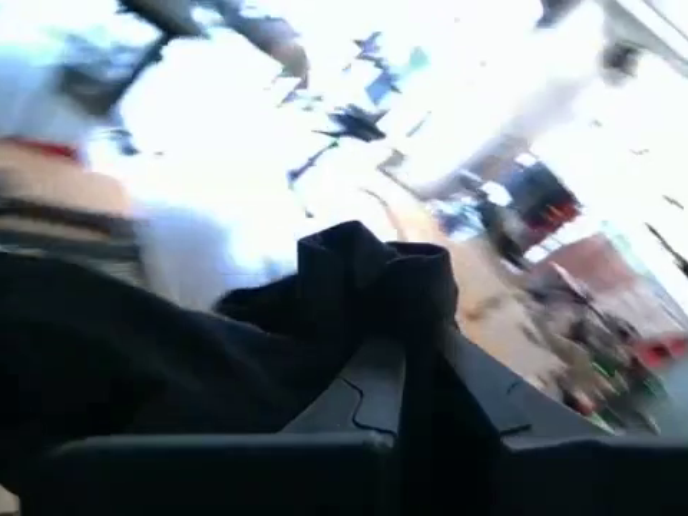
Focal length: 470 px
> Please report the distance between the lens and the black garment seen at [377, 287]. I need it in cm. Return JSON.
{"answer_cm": 10.3}
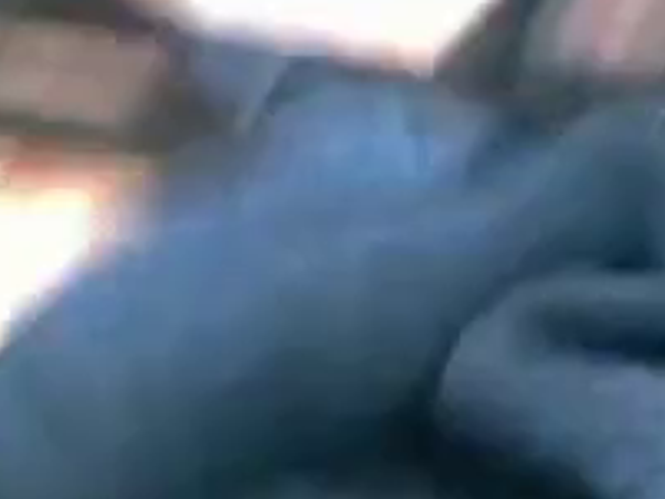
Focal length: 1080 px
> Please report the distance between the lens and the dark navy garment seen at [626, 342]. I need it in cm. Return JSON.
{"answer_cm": 9.5}
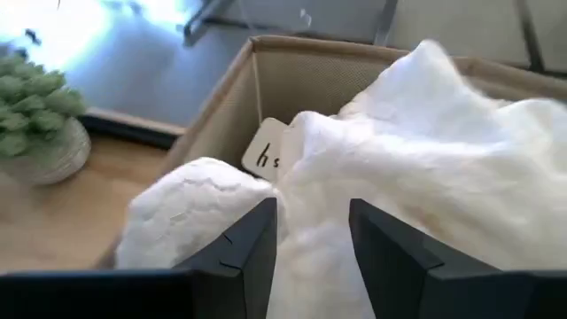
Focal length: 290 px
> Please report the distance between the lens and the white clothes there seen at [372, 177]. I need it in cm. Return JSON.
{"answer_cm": 13.2}
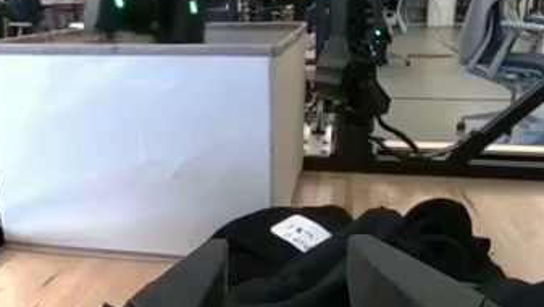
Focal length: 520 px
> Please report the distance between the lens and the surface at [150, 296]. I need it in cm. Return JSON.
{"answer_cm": 7.4}
